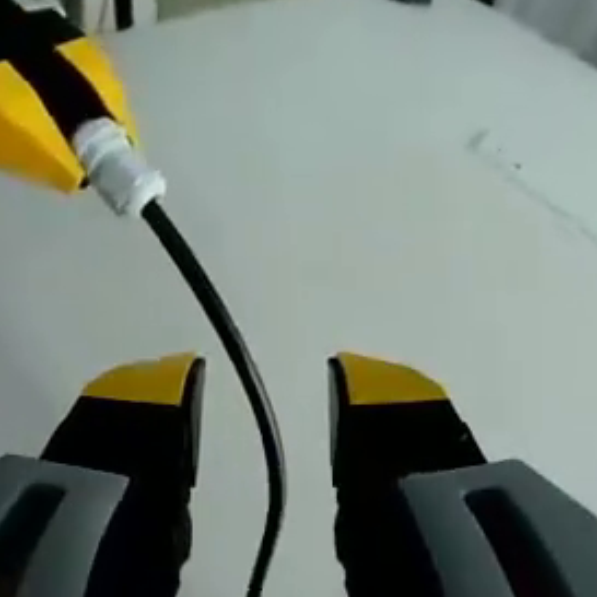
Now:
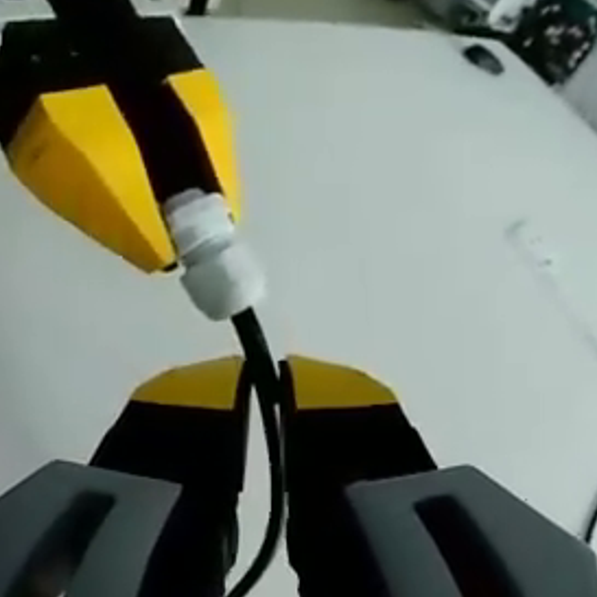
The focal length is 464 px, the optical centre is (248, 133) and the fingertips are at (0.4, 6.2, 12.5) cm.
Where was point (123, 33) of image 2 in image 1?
[15, 24]
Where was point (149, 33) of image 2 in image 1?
[36, 21]
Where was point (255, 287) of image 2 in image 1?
[153, 183]
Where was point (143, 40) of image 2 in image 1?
[31, 26]
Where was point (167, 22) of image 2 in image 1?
[49, 12]
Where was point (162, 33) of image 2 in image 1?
[46, 19]
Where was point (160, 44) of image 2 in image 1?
[46, 26]
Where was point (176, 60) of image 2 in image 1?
[61, 34]
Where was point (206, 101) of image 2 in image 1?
[90, 57]
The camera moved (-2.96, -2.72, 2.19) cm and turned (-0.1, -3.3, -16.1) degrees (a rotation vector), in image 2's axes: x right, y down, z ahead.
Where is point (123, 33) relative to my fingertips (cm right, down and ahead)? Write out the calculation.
In image 1: (15, 24)
Lens distortion: too large to triangulate
Depth by eye ≈ 13.1 cm
Right of the camera ≈ -3.7 cm
Down from the camera ≈ -2.9 cm
From the fingertips = (right, down, depth) − fingertips = (-3.7, -2.9, 13.1) − (0.4, 6.2, 12.5) = (-4.1, -9.1, 0.6) cm
Would closing now pinch that exact spot? no
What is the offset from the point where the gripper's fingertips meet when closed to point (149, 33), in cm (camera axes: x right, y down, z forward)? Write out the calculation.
In image 1: (36, 21)
Lens distortion: too large to triangulate
Depth by eye ≈ 13.4 cm
Right of the camera = (x − centre x) × depth / focal length = (149 − 248) × 13.4 / 464 = -2.9 cm
Down from the camera = (y − centre y) × depth / focal length = (33 − 133) × 13.4 / 464 = -2.9 cm
From the fingertips = (right, down, depth) − fingertips = (-2.9, -2.9, 13.4) − (0.4, 6.2, 12.5) = (-3.3, -9.1, 0.9) cm
Would closing now pinch that exact spot? no
